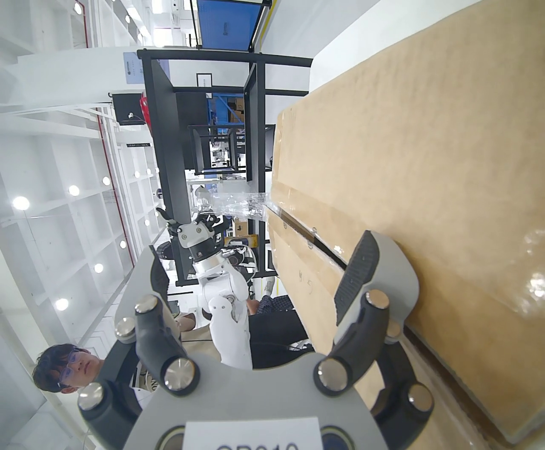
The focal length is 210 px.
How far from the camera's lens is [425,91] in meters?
0.085

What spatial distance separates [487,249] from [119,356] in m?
0.132

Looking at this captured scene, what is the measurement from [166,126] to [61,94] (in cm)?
404.6

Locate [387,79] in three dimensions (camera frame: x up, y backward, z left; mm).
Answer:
(68, -98, -58)

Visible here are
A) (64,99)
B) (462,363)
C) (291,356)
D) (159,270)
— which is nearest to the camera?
(462,363)

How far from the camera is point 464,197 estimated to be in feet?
0.240

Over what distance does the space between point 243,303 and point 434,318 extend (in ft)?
1.360

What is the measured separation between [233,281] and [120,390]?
1.308 ft

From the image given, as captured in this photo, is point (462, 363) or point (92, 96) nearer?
point (462, 363)

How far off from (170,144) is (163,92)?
0.176m

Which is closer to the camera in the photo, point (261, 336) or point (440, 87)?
point (440, 87)

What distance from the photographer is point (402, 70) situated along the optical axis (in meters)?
0.092

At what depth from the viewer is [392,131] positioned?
102mm

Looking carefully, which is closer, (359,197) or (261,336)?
(359,197)

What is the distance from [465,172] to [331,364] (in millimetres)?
82

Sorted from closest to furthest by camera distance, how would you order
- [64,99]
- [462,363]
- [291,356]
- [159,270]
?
[462,363] → [159,270] → [291,356] → [64,99]

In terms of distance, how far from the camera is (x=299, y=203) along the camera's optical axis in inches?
8.07

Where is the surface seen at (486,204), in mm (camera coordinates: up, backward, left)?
(4, -66, -75)

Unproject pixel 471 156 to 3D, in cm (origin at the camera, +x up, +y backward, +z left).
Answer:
(2.2, -7.0, -7.3)

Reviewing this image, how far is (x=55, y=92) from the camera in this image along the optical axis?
294.5 cm

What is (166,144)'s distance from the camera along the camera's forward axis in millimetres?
708

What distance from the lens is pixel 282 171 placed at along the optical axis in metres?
0.248

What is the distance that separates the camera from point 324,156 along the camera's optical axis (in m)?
0.155
